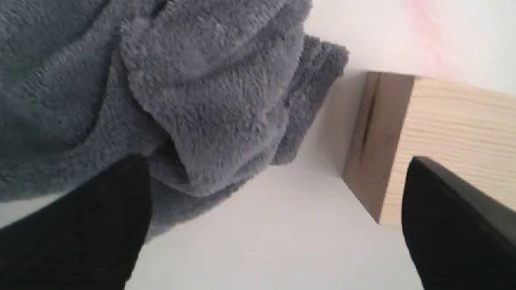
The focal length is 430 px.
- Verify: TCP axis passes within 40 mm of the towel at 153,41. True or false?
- False
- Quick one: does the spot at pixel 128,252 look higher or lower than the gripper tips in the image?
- Lower
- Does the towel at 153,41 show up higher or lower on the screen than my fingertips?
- Higher
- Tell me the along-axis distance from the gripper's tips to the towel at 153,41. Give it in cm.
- ~8 cm
